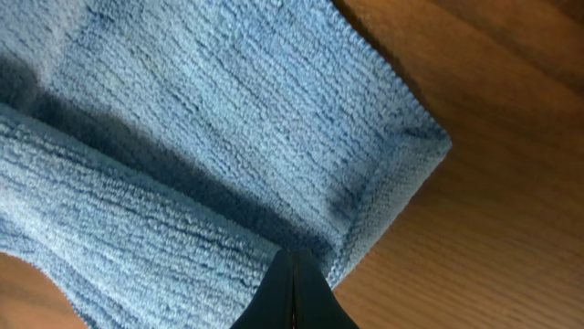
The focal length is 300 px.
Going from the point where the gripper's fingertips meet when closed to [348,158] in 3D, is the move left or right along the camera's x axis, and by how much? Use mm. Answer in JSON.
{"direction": "right", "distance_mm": 22}

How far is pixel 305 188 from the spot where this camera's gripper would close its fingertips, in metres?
0.032

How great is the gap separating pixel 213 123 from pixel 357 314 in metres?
0.103

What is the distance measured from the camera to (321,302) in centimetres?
6.1

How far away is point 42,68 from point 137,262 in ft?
0.305

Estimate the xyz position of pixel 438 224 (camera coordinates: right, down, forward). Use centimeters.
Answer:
(5.7, 2.3, 11.2)

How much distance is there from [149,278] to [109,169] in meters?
0.046

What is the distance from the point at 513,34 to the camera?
91mm

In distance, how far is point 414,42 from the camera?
0.097 meters

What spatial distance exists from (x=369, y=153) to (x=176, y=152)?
0.251 ft

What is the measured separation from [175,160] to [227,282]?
5.3 cm

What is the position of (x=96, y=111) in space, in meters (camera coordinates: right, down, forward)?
(-0.082, -0.022, 0.125)

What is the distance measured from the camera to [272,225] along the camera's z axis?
12.0cm

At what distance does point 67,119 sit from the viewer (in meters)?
0.129

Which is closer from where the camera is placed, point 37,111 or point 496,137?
point 496,137

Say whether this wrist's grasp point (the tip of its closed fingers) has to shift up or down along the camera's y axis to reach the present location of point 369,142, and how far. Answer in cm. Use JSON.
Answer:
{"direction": "up", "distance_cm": 4.2}

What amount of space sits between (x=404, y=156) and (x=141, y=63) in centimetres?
10.6

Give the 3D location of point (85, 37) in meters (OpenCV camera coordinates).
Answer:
(-0.082, -0.051, 0.118)

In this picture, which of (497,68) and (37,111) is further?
(37,111)

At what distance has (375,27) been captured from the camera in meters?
0.099

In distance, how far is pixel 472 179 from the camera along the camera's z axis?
105mm

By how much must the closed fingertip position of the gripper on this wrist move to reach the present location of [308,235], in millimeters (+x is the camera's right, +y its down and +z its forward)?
(8, -6, 22)

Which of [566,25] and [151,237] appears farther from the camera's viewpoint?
[151,237]

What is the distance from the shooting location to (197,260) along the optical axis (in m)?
0.112

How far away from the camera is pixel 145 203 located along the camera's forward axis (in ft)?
0.369
